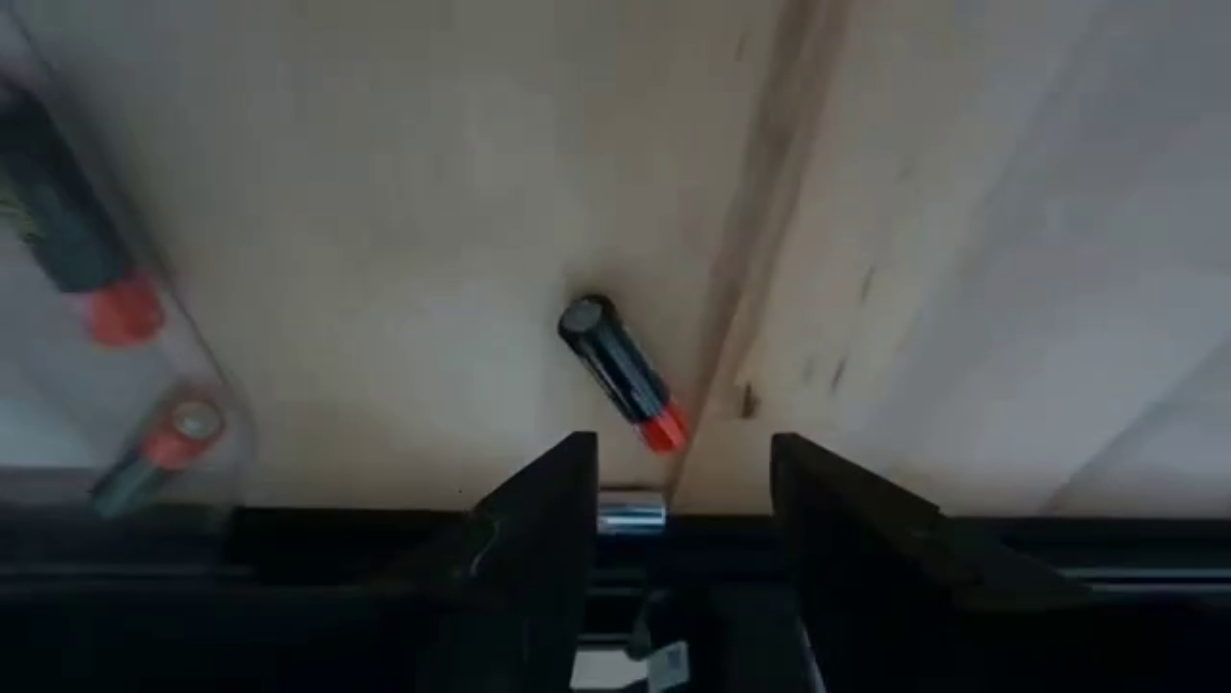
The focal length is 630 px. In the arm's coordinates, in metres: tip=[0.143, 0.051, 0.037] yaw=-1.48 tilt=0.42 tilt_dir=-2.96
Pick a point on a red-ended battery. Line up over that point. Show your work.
Red-ended battery: pixel (591, 330)
Going straight down, the gripper lands at: (660, 294)
Offset right in the image ≈ -0.015 m
Offset up in the image ≈ -0.004 m
Image right, in the arm's axes = (cos(yaw), sin(yaw)) = (cos(-1.48), sin(-1.48)) = (0.091, -0.996)
Image up, in the arm's axes = (-sin(yaw), cos(yaw)) = (0.996, 0.091)
Move = offset right × image right + offset up × image up = -0.015 × (0.091, -0.996) + (-0.004) × (0.996, 0.091) = (-0.005, 0.015) m
Target = tip + move = (0.143, 0.051) + (-0.005, 0.015) = (0.138, 0.066) m
Distance to move = √((-0.005)² + 0.015²) = 0.016 m
Lined up before the move (within 0.02 m)? 0.016 < 0.02, so yes
